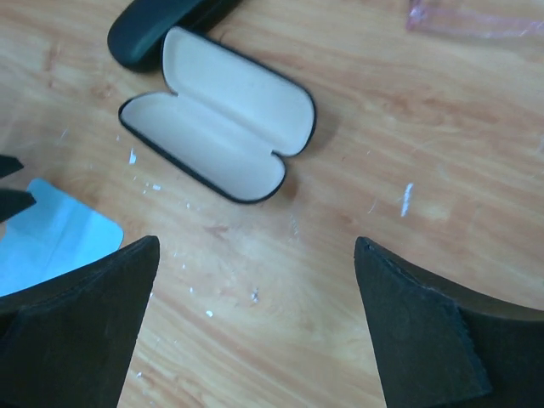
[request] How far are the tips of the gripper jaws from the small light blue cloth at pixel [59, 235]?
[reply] 27.6 centimetres
